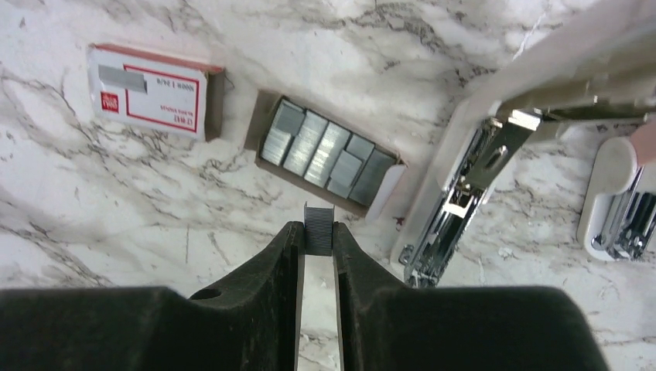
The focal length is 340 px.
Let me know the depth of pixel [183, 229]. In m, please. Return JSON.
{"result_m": 0.221}

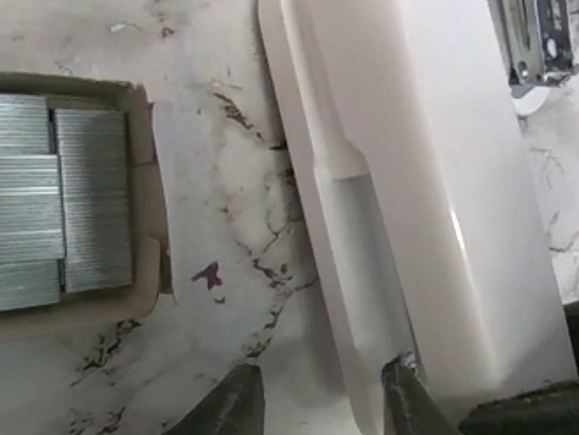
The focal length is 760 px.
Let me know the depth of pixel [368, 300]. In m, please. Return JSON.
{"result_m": 0.161}

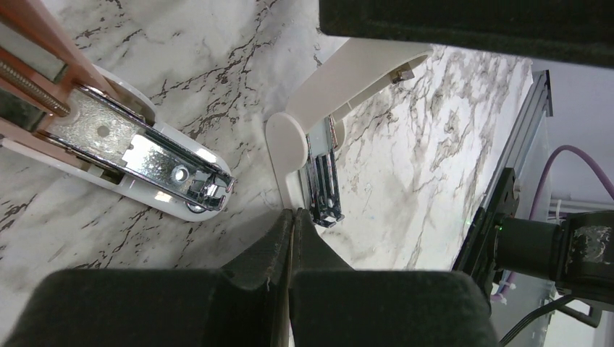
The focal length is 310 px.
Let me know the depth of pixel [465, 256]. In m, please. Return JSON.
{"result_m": 0.331}

